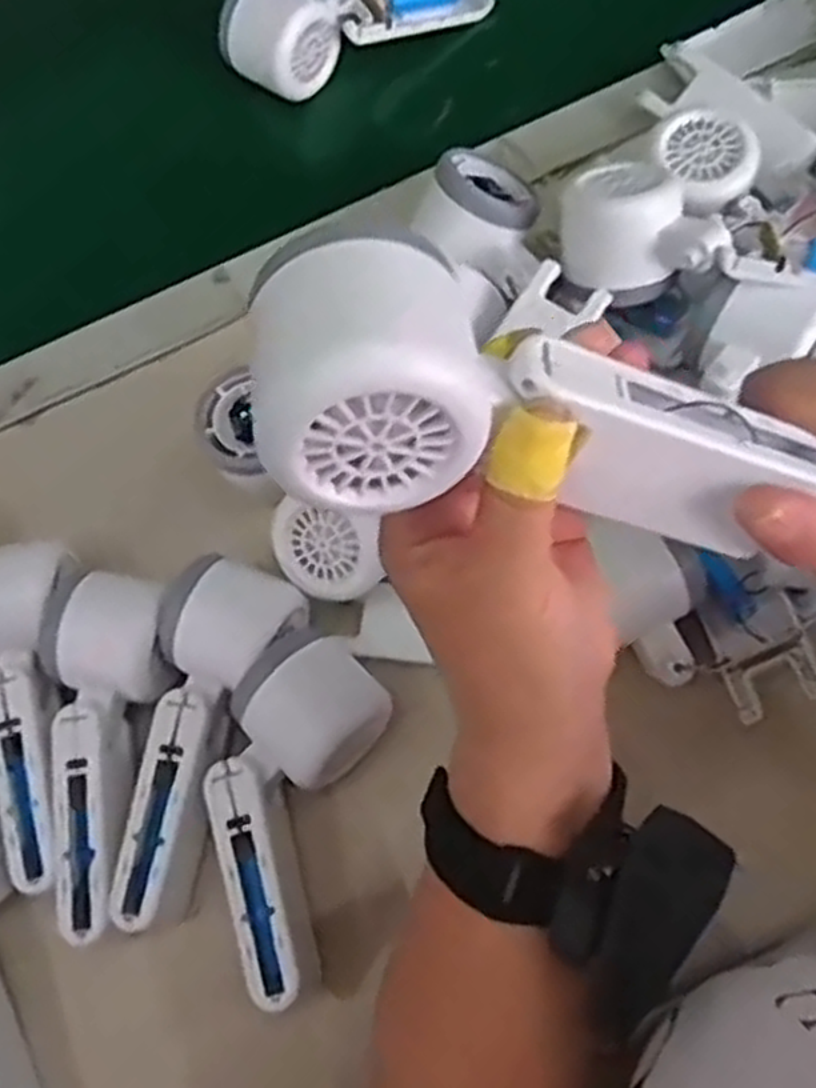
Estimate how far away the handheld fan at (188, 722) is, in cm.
45.6
